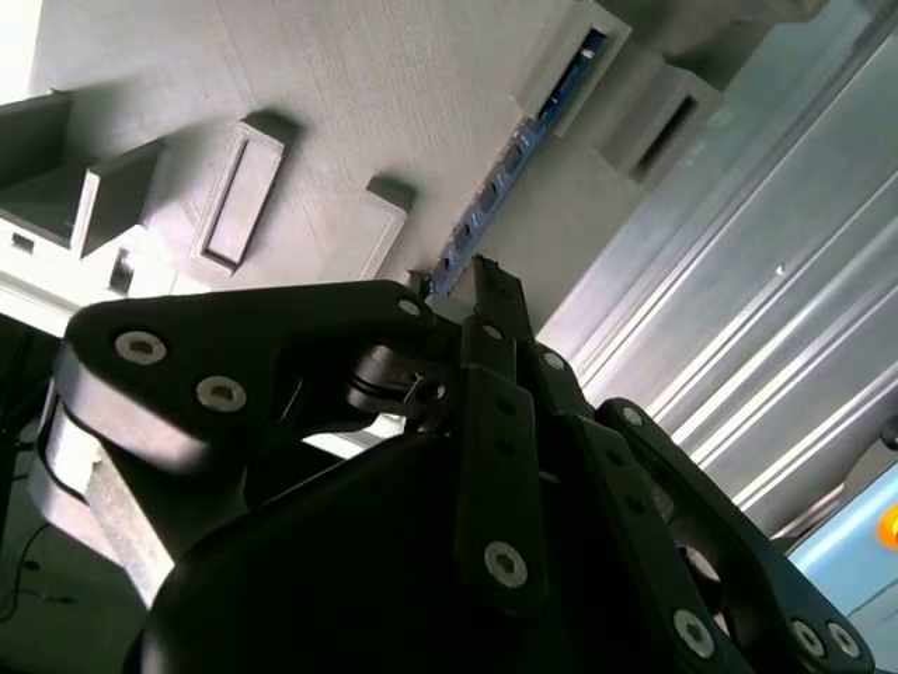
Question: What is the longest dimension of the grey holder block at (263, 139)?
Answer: 6.0 centimeters

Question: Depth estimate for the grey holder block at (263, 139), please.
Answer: 18.6 centimeters

